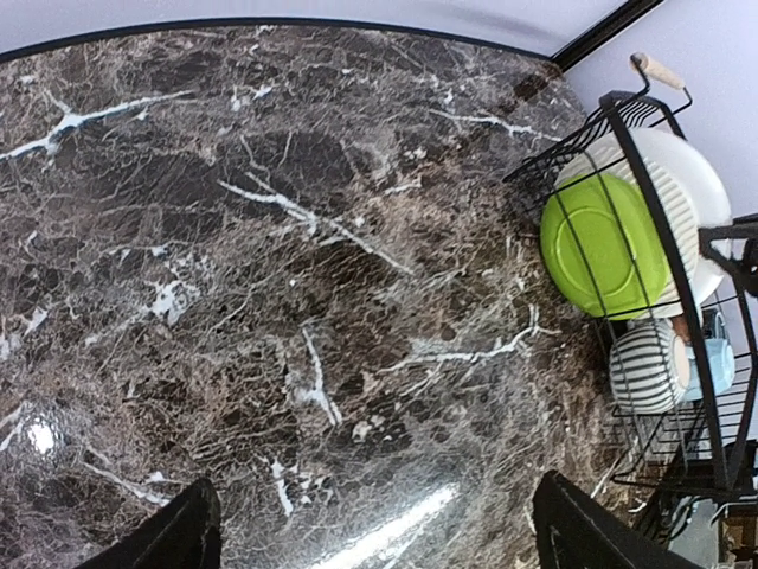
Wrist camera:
For someone standing in front of the camera and facing it, is the striped grey bowl at <648, 356> to their right or left?
Left.
Is the strip of image to the left of the lime-green plate at <585, 202> wider than the strip to its right?
Yes.
After a vertical flip (top swapped with bottom), which half of the image would the lime-green plate at <585, 202> be in, left or right?
Right.
